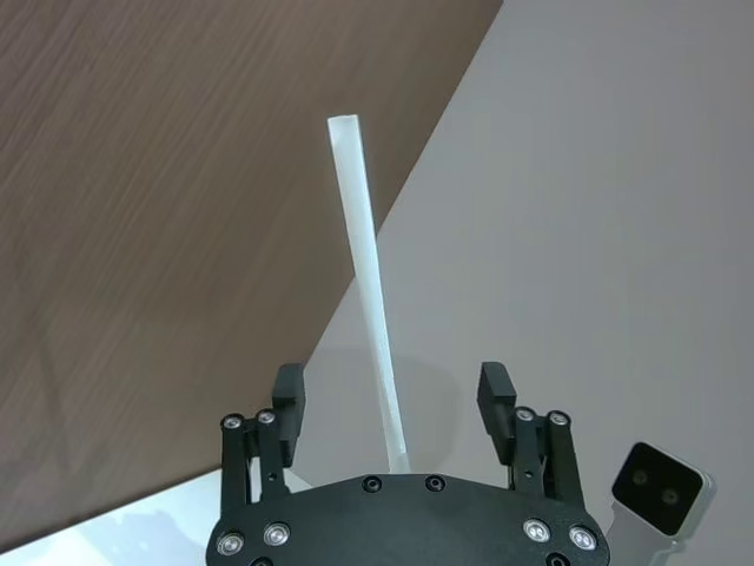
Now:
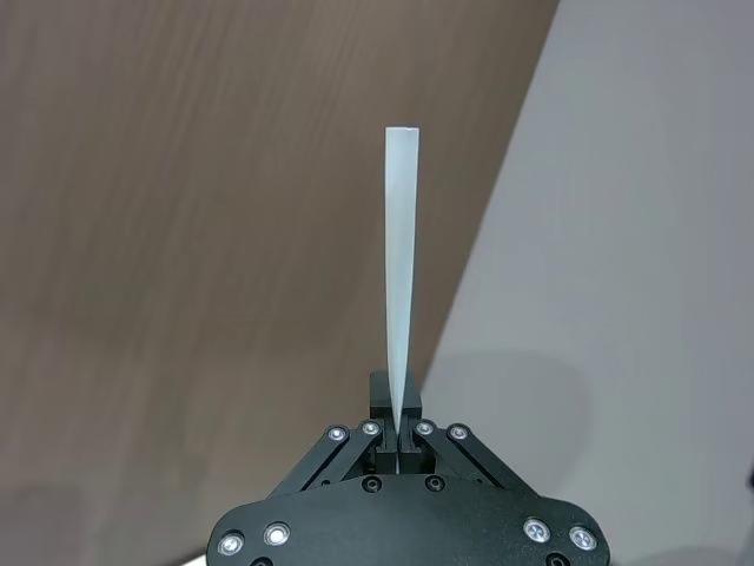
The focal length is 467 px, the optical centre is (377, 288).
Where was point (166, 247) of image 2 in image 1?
[24, 146]
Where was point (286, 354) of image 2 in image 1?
[158, 317]
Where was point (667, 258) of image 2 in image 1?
[546, 284]
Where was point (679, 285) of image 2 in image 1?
[552, 310]
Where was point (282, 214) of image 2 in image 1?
[184, 150]
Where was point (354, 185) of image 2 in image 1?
[270, 142]
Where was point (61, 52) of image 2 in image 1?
out of view
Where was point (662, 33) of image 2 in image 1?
[572, 80]
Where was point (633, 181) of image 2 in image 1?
[528, 207]
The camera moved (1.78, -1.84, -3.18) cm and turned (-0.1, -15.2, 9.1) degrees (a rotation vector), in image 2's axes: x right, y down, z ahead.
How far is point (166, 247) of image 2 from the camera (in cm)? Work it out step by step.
Same point in image 1: (24, 146)
Lens distortion: small
Corrected for the turn = (24, 146) rotated by (0.1, 15.2, -9.1) degrees = (174, 206)
Shift in y = 206 - 247 = -41 px
Pixels from centre = 206 - 288 = -82 px
Depth = (focal length * move down - pixels from centre * move ahead) / shift = (467 * (-1.84) - (-82) * (-3.18)) / (-41) = (-859.28 - 260.76) / (-41) = -1120.04 / (-41) = 27.3 cm
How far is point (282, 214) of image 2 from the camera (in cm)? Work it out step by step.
Same point in image 1: (184, 150)
Lens distortion: small
Corrected for the turn = (184, 150) rotated by (0.1, 15.2, -9.1) degrees = (300, 180)
Shift in y = 180 - 214 = -34 px
Pixels from centre = 180 - 288 = -108 px
Depth = (focal length * move down - pixels from centre * move ahead) / shift = (467 * (-1.84) - (-108) * (-3.18)) / (-34) = (-859.28 - 343.44) / (-34) = -1202.72 / (-34) = 35.4 cm
